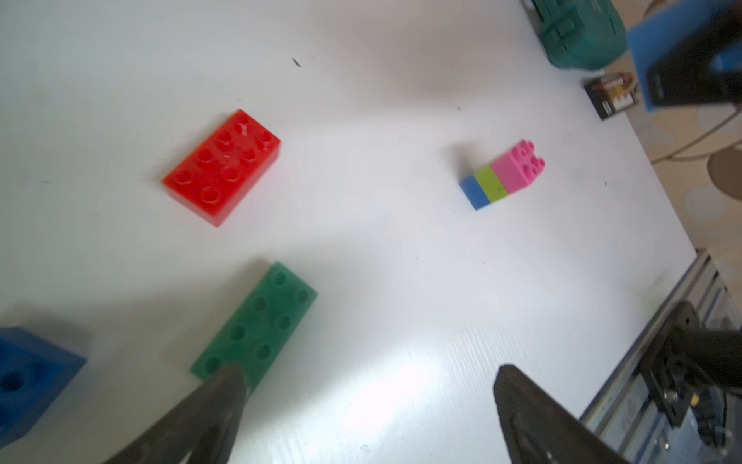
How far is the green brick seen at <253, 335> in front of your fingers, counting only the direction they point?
approx. 3.4 centimetres
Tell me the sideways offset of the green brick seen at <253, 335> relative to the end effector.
left 6.0 centimetres
